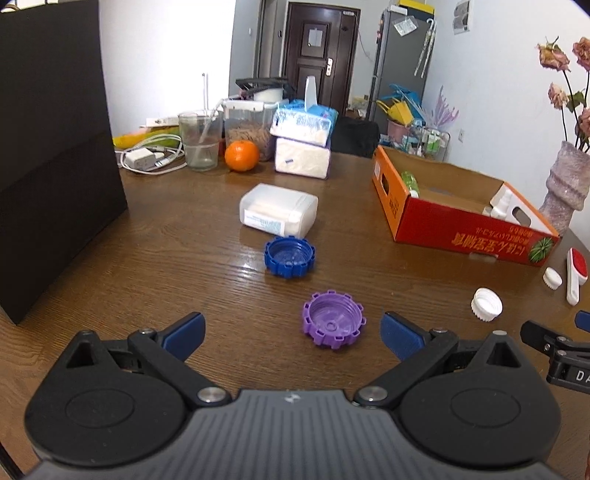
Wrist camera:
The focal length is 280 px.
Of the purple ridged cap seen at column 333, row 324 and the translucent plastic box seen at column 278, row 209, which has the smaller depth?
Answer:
Pretty sure it's the purple ridged cap.
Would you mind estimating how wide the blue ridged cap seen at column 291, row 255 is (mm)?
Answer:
I'd say 53 millimetres.
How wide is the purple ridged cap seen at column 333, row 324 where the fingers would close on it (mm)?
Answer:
Close to 55 millimetres.
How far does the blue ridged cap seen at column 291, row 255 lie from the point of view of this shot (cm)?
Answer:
The camera is 30.2 centimetres from the blue ridged cap seen at column 291, row 255.
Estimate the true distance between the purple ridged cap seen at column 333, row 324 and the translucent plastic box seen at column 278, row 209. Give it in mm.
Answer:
Straight line: 156 millimetres.
